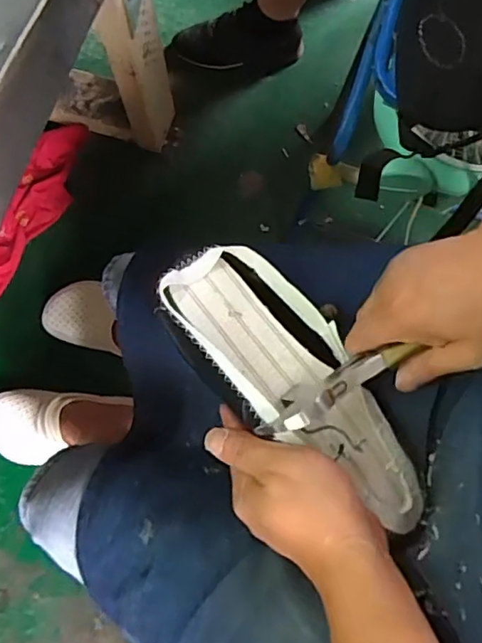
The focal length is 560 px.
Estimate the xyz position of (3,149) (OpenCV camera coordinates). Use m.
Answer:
(-0.150, -0.109, 0.340)

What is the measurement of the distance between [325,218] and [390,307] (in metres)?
0.714

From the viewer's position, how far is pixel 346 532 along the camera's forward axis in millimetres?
346

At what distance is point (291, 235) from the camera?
1024mm

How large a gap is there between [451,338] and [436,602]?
0.520ft

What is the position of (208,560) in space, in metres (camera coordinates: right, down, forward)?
(-0.023, 0.161, 0.419)

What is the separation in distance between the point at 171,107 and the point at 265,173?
0.224m

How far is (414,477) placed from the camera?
42.7cm

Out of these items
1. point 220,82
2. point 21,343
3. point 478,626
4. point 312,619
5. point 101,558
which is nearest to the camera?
point 478,626

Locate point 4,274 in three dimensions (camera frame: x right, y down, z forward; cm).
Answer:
(-43.0, -9.0, 102.0)

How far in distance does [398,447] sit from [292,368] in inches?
3.82

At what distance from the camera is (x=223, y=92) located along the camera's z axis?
1129 mm

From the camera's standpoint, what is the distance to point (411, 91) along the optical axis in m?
0.555

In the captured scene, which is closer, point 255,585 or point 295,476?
point 295,476

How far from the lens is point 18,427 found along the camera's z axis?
0.919 meters

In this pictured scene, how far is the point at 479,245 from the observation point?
1.125 feet

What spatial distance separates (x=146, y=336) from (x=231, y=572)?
20.0cm

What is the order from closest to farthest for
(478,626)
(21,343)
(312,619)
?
1. (478,626)
2. (312,619)
3. (21,343)

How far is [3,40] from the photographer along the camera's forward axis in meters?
0.332

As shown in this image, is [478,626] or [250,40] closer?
[478,626]

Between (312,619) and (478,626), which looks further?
(312,619)

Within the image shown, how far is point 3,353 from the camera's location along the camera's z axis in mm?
990

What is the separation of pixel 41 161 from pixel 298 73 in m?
0.552
